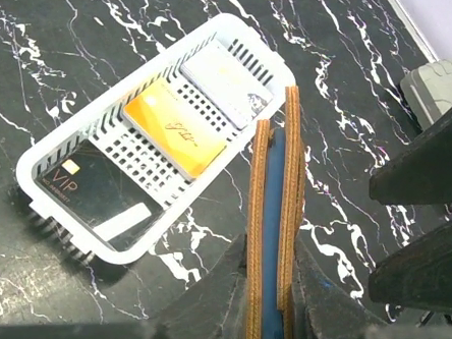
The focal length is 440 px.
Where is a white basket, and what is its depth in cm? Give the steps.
Location: (96, 124)
Endpoints: (113, 87), (206, 185)
Apparent size = √((206 − 113)² + (185 − 87)²) = 135 px
Real size ≈ 10.7 cm
Depth = focal length × real size ÷ apparent size = 440 × 10.7 ÷ 135 = 34.9 cm
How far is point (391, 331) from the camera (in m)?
0.03
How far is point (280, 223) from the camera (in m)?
0.10
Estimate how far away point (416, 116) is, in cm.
60.8
